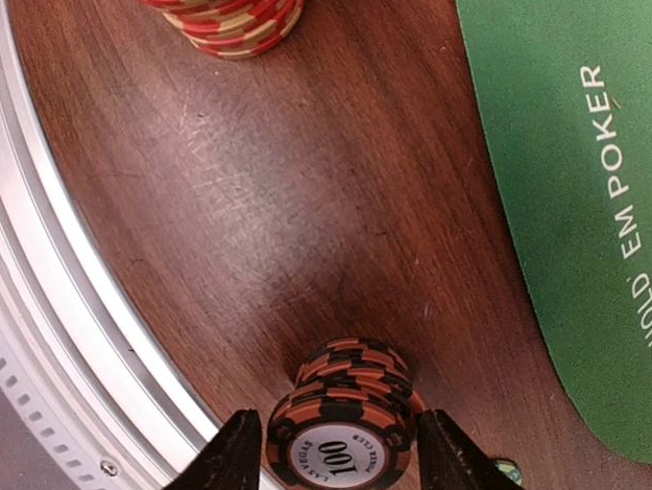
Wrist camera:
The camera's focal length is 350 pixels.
Who's farther from the camera here, the spot at pixel (576, 386) or the spot at pixel (228, 426)? -> the spot at pixel (576, 386)
Identify the one closer to the camera: the spot at pixel (416, 109) or the spot at pixel (201, 360). -> the spot at pixel (416, 109)
So is the spot at pixel (521, 305) further from the camera than 5 centimetres, would you say? Write 1 for yes and 0 for no. -> 1
So how far is the spot at pixel (339, 355) from the spot at pixel (416, 109)? -> 7.7 centimetres
At what distance from the camera does the spot at pixel (623, 206) appear? -> 9.5 centimetres
How far off is the spot at pixel (623, 206) from the spot at pixel (521, 305)? -> 5.4 centimetres
What's the distance to the spot at pixel (339, 355) from the camera position? -> 10.3 centimetres
